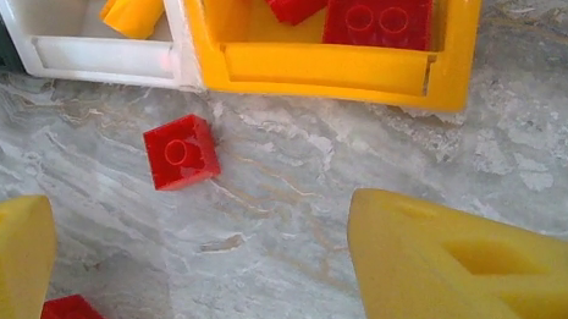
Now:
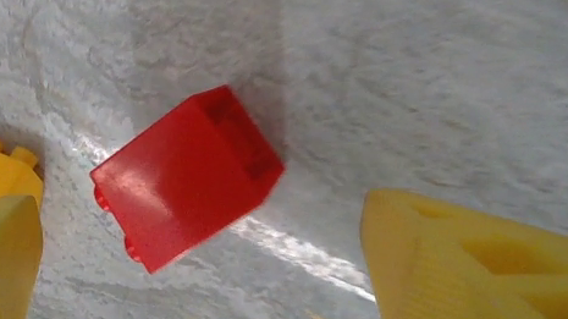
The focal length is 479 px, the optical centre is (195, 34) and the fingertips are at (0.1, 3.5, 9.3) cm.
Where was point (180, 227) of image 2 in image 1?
out of view
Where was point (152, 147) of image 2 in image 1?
out of view
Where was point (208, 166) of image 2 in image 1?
out of view
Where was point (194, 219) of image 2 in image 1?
out of view
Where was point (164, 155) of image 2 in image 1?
out of view
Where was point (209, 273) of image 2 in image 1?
out of view
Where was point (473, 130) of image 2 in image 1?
out of view
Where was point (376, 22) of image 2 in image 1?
[218, 292]
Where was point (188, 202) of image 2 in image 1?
out of view
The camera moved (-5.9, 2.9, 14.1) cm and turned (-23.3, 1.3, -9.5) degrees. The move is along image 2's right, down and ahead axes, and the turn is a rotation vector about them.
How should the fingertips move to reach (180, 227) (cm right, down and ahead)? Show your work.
Same point in image 1: out of view, so can't triangulate
Depth by eye ≈ 12.1 cm
Right of the camera = (x − centre x) × depth ÷ focal length = (180 − 195) × 12.1 ÷ 479 = -0.4 cm
Down from the camera = (y − centre y) × depth ÷ focal length = (227 − 34) × 12.1 ÷ 479 = 4.9 cm
From the fingertips = (right, down, depth) − fingertips = (-0.4, 4.9, 12.1) − (0.1, 3.5, 9.3) = (-0.5, 1.4, 2.8) cm
Between the fingers? no
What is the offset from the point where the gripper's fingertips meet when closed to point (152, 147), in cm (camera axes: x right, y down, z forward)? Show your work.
Same point in image 1: out of view, so can't triangulate
Depth by eye ≈ 12.3 cm
Right of the camera = (x − centre x) × depth ÷ focal length = (152 − 195) × 12.3 ÷ 479 = -1.1 cm
Down from the camera = (y − centre y) × depth ÷ focal length = (147 − 34) × 12.3 ÷ 479 = 2.9 cm
From the fingertips = (right, down, depth) − fingertips = (-1.1, 2.9, 12.3) − (0.1, 3.5, 9.3) = (-1.2, -0.6, 3.0) cm
Between the fingers? no
